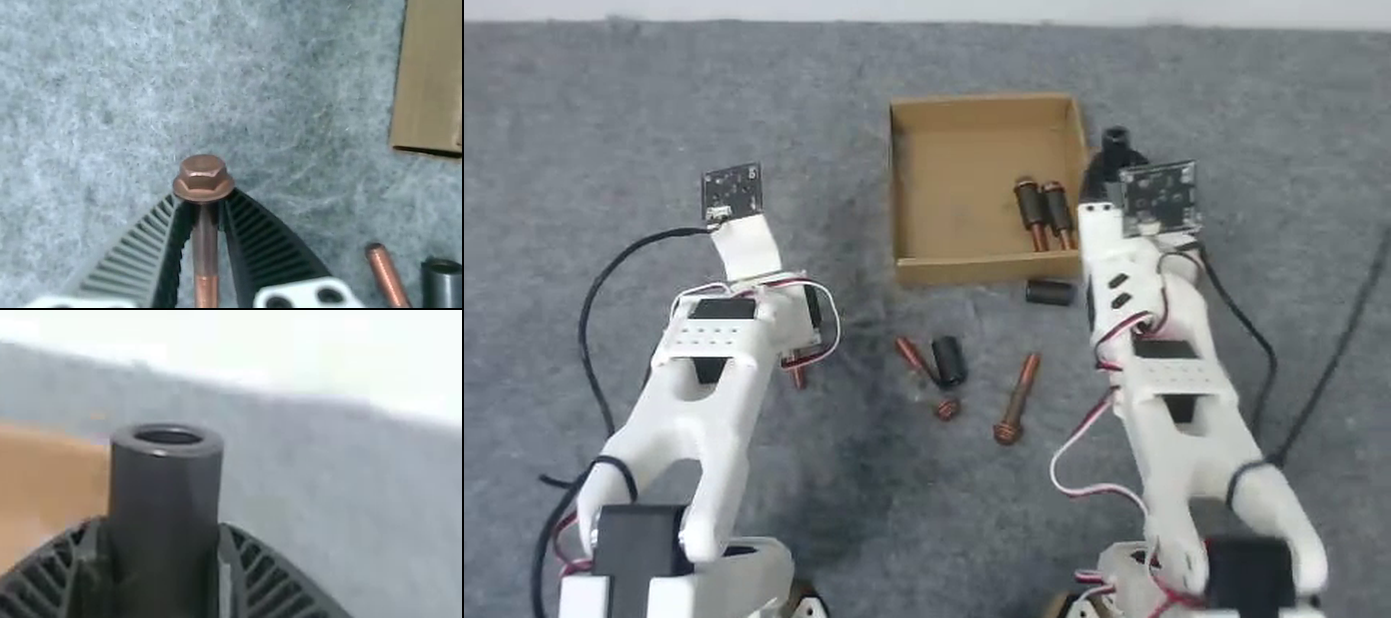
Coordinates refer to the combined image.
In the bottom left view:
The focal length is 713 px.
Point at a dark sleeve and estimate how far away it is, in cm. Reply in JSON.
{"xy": [167, 505], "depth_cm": 11.2}
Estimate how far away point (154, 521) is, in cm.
11.3
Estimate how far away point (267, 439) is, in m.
0.371
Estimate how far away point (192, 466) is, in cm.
11.1
